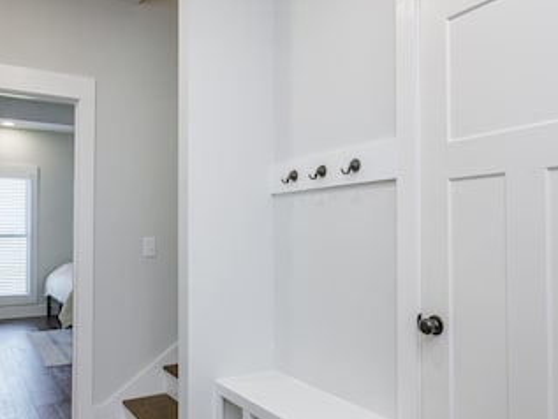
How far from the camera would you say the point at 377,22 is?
1850mm

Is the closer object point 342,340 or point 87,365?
point 342,340

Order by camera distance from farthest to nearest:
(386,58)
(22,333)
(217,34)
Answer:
(22,333) > (217,34) > (386,58)

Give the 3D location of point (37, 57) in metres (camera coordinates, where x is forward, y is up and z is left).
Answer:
(2.95, 0.83, 1.33)

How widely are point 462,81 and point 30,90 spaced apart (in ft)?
7.71

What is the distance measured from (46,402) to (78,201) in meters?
1.48

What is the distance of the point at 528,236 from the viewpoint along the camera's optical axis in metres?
1.33

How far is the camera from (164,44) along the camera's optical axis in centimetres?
335

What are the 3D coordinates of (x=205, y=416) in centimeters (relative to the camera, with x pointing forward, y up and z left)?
(218, -89, 32)

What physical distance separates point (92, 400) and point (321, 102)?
2142 millimetres

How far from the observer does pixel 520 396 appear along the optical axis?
133 centimetres

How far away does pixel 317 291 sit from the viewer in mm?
2089

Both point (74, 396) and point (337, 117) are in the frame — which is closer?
point (337, 117)

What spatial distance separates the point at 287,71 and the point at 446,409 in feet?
4.98

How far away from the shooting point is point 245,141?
236 cm

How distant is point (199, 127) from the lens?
7.37 ft

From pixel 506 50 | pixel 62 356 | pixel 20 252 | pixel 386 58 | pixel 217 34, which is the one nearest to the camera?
pixel 506 50

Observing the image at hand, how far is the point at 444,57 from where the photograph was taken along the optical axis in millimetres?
1579

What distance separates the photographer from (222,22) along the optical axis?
91.9 inches

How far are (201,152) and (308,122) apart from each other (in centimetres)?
47

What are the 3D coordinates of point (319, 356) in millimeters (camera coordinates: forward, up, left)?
(2064, -596, -163)

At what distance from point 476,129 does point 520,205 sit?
26 centimetres

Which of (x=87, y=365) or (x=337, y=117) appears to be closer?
(x=337, y=117)
